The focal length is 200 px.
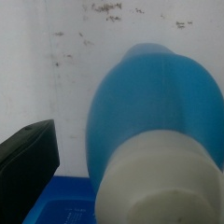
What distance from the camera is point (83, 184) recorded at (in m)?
0.26

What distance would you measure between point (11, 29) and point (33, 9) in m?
0.03

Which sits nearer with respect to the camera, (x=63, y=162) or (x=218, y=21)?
(x=218, y=21)

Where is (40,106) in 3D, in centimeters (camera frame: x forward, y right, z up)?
(25.1, -8.3, 0.6)

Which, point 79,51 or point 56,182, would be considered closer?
point 79,51

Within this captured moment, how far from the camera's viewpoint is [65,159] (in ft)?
0.88

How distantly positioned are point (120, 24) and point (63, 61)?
0.07 meters

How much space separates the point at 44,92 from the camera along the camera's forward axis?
0.24m

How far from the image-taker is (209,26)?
0.20 m

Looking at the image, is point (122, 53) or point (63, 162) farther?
point (63, 162)

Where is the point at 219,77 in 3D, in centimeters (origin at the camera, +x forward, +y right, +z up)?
(20.9, 11.8, 3.8)

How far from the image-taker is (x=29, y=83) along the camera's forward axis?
0.24 meters

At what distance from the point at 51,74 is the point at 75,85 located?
0.03m

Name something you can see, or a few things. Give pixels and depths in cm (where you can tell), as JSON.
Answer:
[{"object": "bottle", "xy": [157, 116]}, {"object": "box", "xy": [63, 200], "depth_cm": 23.4}]

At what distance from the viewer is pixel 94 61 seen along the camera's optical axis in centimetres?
22.4

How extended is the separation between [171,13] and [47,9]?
4.97 inches

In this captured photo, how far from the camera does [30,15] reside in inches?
8.62

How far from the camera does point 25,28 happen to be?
0.735 feet
